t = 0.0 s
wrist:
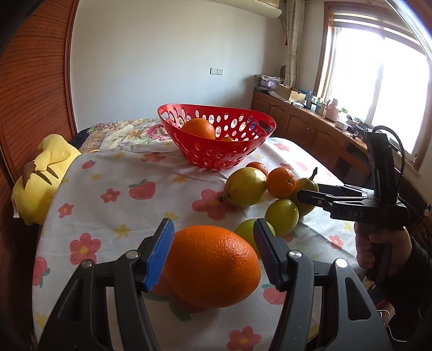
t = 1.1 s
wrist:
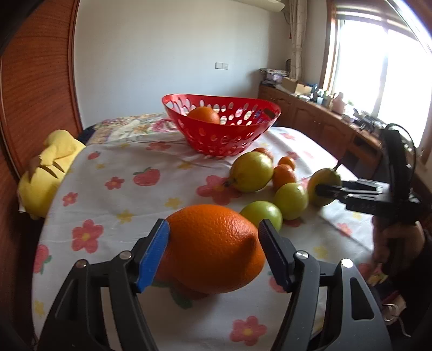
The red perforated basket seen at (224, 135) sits 26.1 cm from the camera.
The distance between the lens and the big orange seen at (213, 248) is 10.4 cm.
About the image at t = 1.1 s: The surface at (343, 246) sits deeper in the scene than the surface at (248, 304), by 5.0 cm.
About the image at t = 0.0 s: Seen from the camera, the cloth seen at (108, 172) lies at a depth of 28.6 cm.
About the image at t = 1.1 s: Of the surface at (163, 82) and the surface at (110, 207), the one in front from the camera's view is the surface at (110, 207).
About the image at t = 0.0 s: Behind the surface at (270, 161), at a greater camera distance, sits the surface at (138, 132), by 65.0 cm.
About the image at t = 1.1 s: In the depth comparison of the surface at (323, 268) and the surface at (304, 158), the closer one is the surface at (323, 268).
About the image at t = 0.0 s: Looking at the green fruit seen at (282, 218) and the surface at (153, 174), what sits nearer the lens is the green fruit seen at (282, 218).
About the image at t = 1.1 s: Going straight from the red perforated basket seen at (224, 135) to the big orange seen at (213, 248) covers 19.7 cm.
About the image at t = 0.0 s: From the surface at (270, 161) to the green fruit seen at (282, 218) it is 22.0 cm.
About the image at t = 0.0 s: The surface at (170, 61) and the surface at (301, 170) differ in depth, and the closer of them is the surface at (301, 170).
